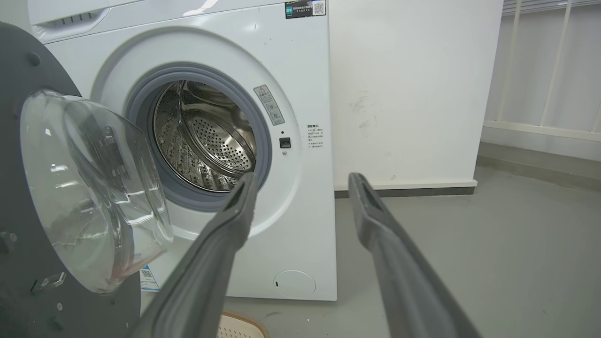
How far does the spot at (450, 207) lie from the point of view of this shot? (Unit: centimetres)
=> 104 centimetres
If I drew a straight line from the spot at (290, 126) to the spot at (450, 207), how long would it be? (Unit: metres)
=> 0.94 metres
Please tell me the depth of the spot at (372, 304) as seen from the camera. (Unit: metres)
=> 0.66 metres
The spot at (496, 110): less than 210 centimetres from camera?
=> yes
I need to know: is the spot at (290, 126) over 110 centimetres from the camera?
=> no
